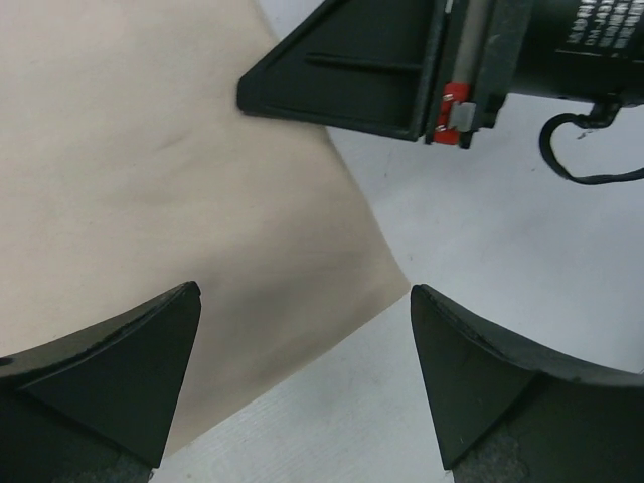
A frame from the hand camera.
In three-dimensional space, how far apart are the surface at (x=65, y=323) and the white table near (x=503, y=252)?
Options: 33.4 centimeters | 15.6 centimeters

33.4 centimeters

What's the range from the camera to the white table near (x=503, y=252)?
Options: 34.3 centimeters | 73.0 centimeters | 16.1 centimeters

34.3 centimeters

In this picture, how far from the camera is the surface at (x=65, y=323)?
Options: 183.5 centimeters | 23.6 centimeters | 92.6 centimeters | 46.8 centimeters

23.6 centimeters

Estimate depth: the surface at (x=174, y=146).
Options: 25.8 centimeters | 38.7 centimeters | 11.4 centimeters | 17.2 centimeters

25.8 centimeters

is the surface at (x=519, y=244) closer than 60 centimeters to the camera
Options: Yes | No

Yes

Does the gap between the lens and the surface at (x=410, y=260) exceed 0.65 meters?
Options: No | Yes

No

